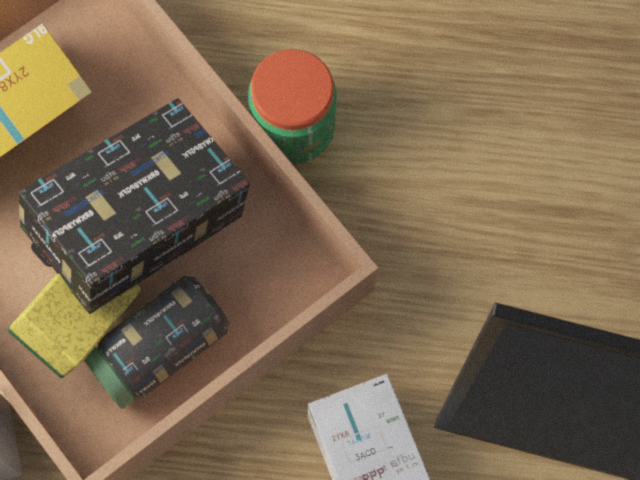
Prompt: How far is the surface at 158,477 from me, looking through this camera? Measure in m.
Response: 1.25

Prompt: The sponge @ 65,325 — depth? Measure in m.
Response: 1.20

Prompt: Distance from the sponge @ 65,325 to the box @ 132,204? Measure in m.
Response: 0.11

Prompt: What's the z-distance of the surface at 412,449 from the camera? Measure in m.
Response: 1.20

